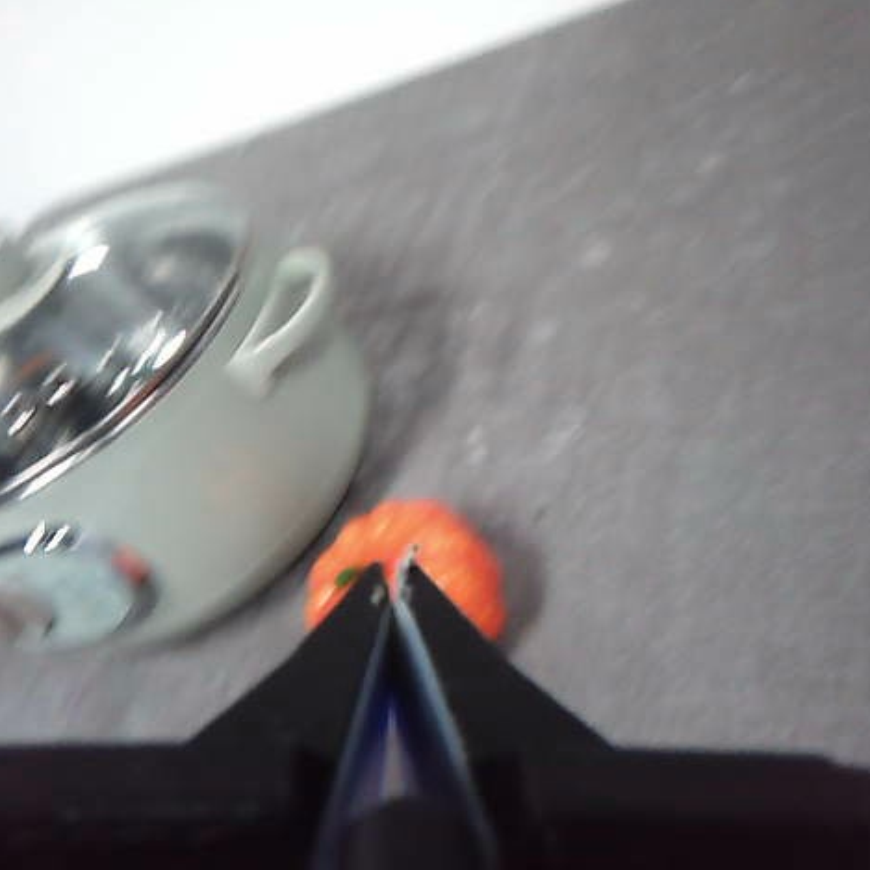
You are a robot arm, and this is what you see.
Operator: Exercise: find the lateral displacement from the fingertips to the pot at [128, 453].
Robot: 4.2 inches left
Operator: How far forward must the end effector still travel before its fingertips draw level with the pot at [128, 453]?
Robot: 7.9 inches
